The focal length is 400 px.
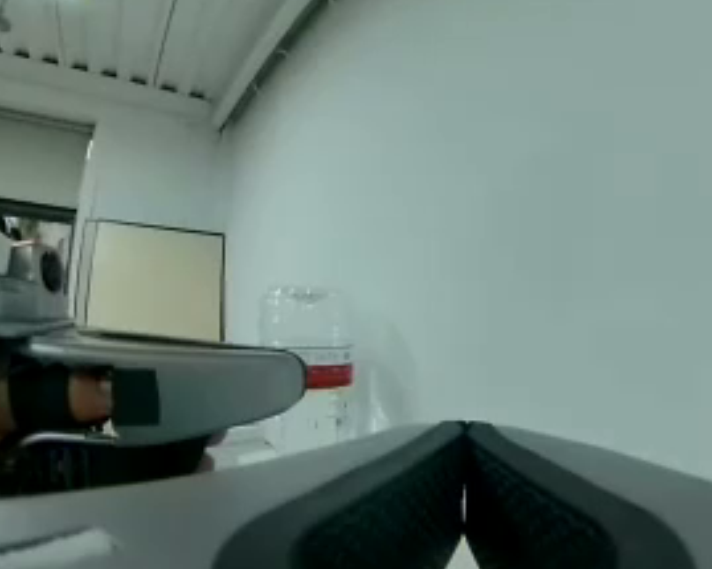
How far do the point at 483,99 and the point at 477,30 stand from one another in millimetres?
211

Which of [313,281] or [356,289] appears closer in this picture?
[356,289]

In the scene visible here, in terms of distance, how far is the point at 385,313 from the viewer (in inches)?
44.90

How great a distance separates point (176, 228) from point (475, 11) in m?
2.759

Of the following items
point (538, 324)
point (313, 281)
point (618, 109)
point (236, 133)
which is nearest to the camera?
point (618, 109)

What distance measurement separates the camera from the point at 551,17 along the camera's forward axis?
2.132ft

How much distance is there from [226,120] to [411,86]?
8.519ft

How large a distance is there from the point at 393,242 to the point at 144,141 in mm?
2919

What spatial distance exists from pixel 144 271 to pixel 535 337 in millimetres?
2904

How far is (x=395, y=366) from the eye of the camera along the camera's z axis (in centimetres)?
109.3

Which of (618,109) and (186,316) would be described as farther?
(186,316)

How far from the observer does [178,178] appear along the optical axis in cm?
320.3

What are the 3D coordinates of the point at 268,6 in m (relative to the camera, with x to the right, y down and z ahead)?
(-0.599, -1.569, 2.083)

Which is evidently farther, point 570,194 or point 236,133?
point 236,133

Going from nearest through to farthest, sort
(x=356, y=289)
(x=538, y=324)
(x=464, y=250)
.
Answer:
(x=538, y=324)
(x=464, y=250)
(x=356, y=289)

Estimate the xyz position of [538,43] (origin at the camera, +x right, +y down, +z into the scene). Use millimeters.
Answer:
(357, -508, 682)

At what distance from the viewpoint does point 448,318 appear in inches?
35.86

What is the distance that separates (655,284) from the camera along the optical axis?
48.7 centimetres

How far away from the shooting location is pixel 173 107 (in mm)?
3209

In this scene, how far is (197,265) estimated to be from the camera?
305.2 cm

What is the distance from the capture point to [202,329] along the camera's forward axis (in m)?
2.973

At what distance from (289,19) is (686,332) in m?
2.232

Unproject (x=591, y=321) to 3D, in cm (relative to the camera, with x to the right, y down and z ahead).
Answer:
(38.3, 7.1, 58.7)
